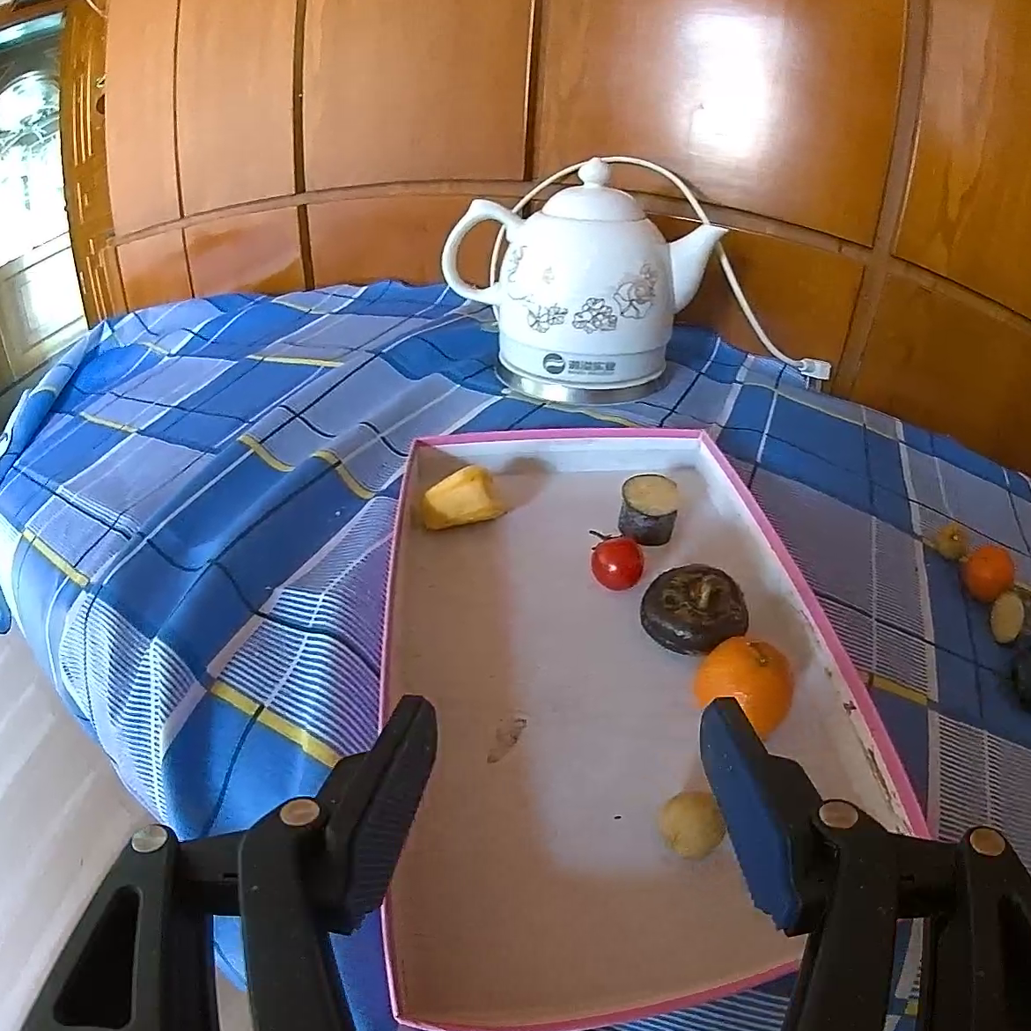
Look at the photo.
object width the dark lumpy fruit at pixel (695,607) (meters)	0.049
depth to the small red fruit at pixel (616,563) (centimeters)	25.7
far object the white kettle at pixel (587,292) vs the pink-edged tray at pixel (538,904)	white kettle
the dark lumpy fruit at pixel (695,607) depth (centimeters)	23.1
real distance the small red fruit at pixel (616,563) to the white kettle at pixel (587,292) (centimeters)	22.6
